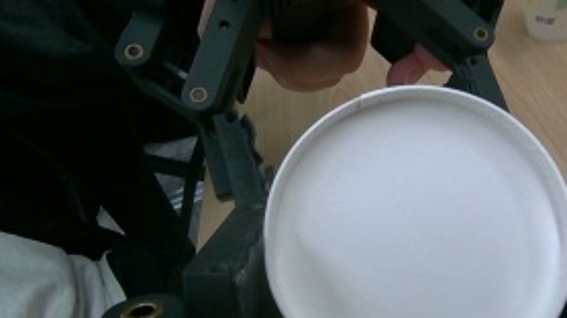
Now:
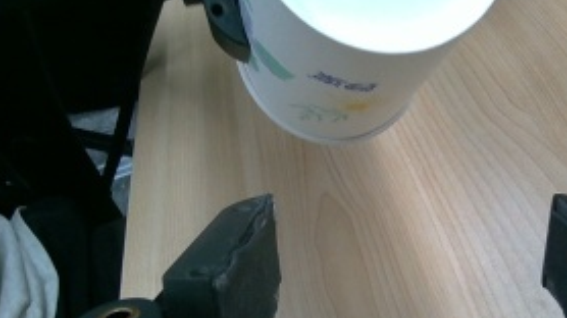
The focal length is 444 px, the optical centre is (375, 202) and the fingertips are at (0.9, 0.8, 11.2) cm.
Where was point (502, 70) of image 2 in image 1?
[554, 122]
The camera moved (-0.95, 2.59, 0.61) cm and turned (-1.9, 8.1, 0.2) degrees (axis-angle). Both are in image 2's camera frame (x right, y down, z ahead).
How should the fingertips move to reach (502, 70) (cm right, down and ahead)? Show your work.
Match in image 1: (554, 122)
Lens distortion: small
With the camera's turn undone = (554, 122) rotated by (1.9, -8.1, -0.2) degrees = (485, 110)
Disparity in y = 110 - 70 = 40 px
Pixels from centre = 110 - 202 = -92 px
Depth = (focal length * move down - pixels from centre * move ahead) / disparity = (444 * 2.59 - (-92) * 0.61) / 40 = (1149.96 - (-56.12)) / 40 = 1206.08 / 40 = 30.2 cm
Right of the camera = (x - centre x) * depth / focal length = (502 - 375) * 30.2 / 444 = 8.6 cm
Down from the camera = (y - centre y) * depth / focal length = (70 - 202) * 30.2 / 444 = -9.0 cm
Offset = (right, down, depth) - fingertips = (8.6, -9.0, 30.2) - (0.9, 0.8, 11.2) = (7.7, -9.8, 19.0) cm
Between the fingers? no
